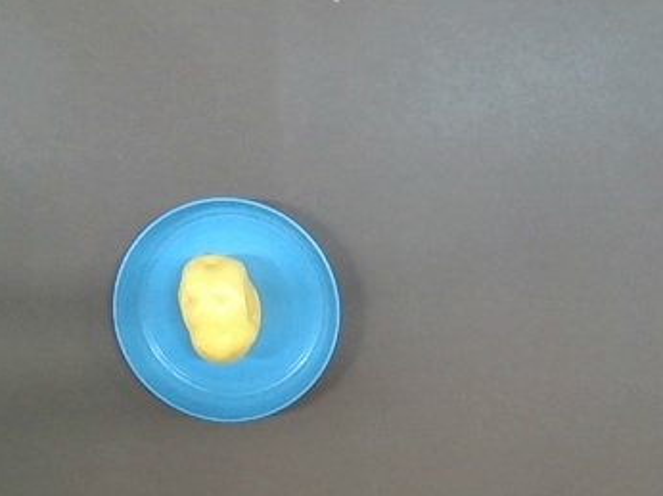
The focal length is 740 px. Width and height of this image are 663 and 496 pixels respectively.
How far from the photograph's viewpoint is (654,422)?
651mm

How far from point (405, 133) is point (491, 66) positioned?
0.092m

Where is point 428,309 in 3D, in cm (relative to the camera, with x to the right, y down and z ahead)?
(8.6, 5.4, 65.4)

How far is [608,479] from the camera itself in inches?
25.97

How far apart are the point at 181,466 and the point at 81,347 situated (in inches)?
5.57

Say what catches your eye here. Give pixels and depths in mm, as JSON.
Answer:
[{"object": "potato", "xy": [221, 305], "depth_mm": 609}, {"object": "plate", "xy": [305, 315], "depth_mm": 649}]

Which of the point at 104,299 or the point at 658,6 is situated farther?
the point at 104,299

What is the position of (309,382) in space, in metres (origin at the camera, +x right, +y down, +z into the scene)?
(-0.019, 0.116, 0.643)

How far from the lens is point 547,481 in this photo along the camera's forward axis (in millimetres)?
664

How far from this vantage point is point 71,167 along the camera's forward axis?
66.2 centimetres

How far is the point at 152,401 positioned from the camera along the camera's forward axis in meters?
0.680

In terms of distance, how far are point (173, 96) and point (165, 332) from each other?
20.6cm

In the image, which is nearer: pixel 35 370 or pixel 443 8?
pixel 443 8

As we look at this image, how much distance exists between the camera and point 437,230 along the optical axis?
0.646 metres

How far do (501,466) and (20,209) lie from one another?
1.605ft

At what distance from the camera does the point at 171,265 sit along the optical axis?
2.148 ft

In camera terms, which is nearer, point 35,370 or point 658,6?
point 658,6

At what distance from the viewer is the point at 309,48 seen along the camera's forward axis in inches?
25.07
